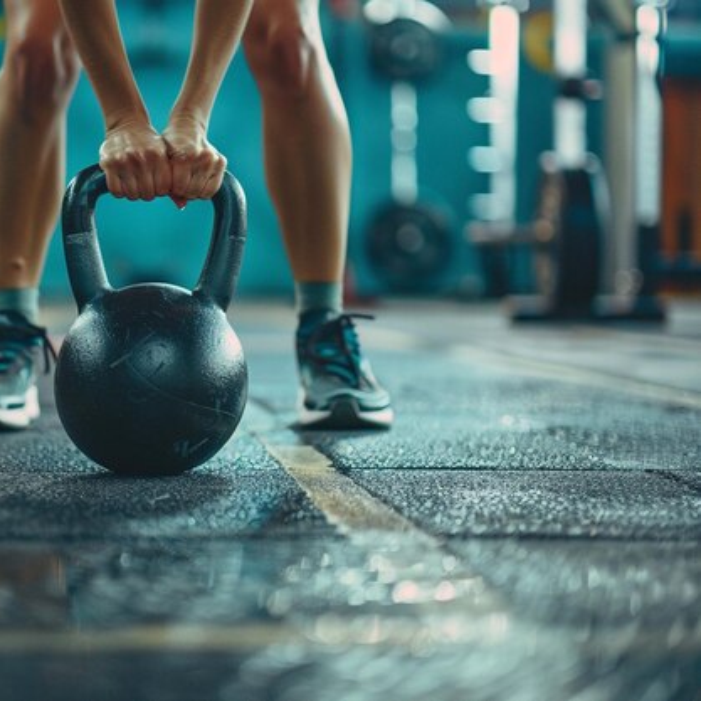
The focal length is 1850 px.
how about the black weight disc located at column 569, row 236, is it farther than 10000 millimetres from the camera no
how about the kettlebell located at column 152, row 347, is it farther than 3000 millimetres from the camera no
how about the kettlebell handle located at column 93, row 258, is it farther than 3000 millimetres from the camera no
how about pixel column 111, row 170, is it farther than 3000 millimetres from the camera no
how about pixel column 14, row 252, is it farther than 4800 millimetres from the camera no
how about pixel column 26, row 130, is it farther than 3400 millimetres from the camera no
